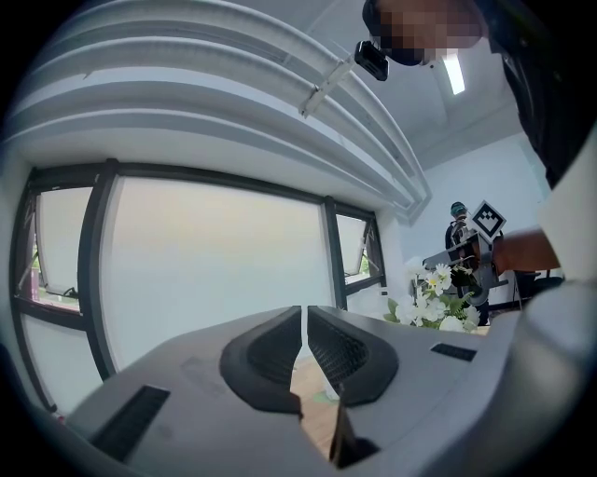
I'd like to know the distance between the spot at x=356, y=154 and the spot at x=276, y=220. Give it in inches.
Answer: Approximately 33.9 inches
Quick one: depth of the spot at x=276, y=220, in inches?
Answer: Approximately 39.4 inches
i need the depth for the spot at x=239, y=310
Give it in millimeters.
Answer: Approximately 726 millimeters
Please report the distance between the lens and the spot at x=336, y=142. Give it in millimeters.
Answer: Approximately 882 millimeters
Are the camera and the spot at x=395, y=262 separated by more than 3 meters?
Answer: Nope
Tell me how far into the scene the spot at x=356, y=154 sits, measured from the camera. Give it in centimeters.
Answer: Approximately 102.7 centimeters
